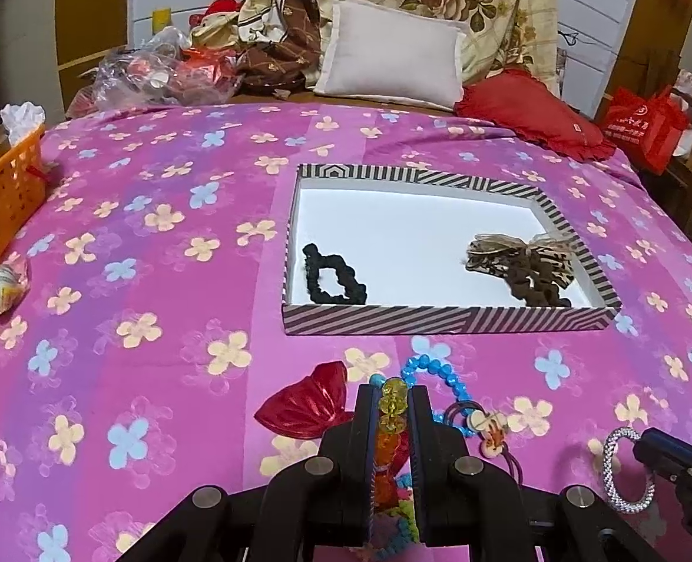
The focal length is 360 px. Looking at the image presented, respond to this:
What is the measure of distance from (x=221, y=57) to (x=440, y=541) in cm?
103.8

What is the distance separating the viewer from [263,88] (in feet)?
2.775

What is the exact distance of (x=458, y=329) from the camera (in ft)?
0.960

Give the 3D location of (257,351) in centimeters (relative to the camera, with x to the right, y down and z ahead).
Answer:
(-7.0, 5.4, 27.4)

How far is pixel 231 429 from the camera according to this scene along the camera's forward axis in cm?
22.7

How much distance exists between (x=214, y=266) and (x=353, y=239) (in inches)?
5.68

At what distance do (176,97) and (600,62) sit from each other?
4.790 ft

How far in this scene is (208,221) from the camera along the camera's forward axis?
1.277ft

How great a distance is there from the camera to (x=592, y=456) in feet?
0.709

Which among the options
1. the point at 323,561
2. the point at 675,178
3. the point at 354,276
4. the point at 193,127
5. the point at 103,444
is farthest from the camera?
the point at 675,178

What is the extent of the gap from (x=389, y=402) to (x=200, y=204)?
1.182ft

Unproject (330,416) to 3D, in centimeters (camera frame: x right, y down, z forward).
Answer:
(-1.2, 8.9, 22.7)

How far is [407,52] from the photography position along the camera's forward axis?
0.862 m

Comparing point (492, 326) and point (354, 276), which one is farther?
point (354, 276)

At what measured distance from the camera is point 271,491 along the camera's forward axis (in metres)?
0.069

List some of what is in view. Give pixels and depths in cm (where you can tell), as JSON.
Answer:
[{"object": "leopard bow", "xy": [489, 261], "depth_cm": 35.7}, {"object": "striped box lid", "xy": [441, 319], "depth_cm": 28.1}, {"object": "silver braided bracelet", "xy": [621, 474]}, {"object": "red cushion", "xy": [535, 118], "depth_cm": 73.1}, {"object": "black scrunchie", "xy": [332, 282], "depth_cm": 33.1}]

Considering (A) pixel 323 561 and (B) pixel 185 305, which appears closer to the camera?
(A) pixel 323 561

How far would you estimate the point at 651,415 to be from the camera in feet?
0.785
